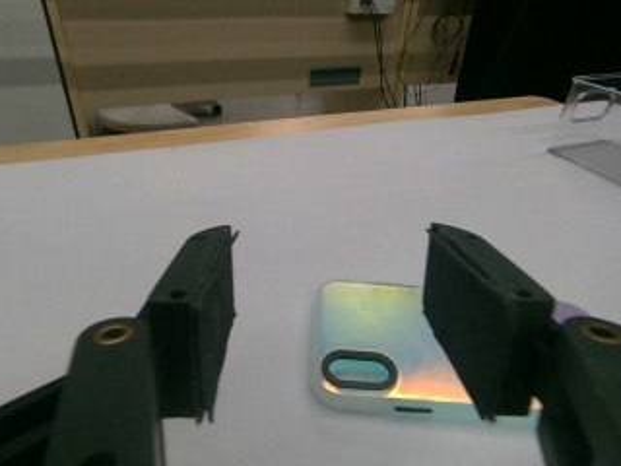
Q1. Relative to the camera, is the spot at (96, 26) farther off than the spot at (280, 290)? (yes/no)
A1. yes

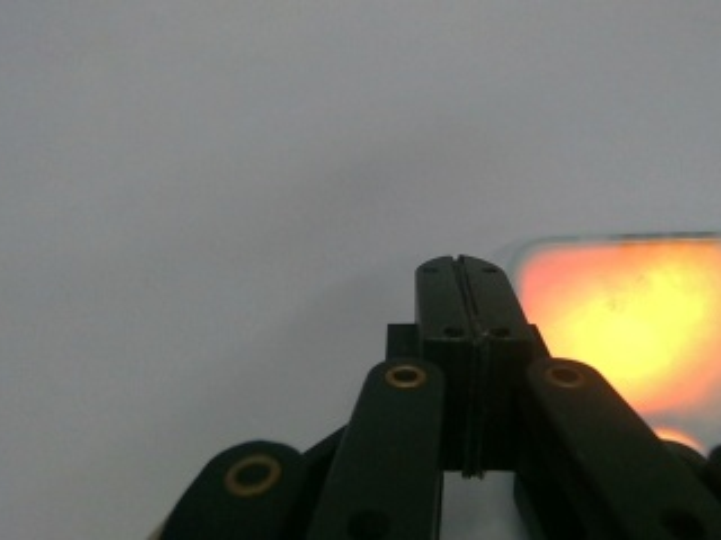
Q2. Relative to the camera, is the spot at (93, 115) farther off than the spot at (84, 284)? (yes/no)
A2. yes

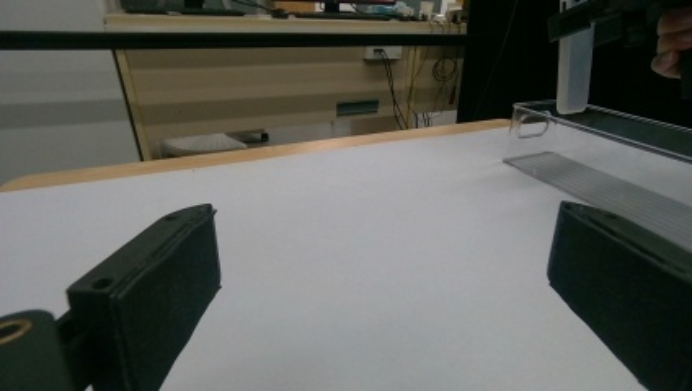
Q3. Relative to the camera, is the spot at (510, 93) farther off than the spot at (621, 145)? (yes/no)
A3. yes

